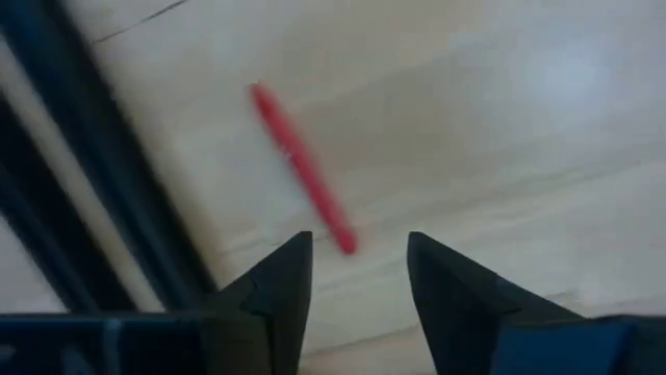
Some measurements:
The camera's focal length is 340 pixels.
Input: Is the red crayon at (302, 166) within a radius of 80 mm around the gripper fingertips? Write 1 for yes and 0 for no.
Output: 1
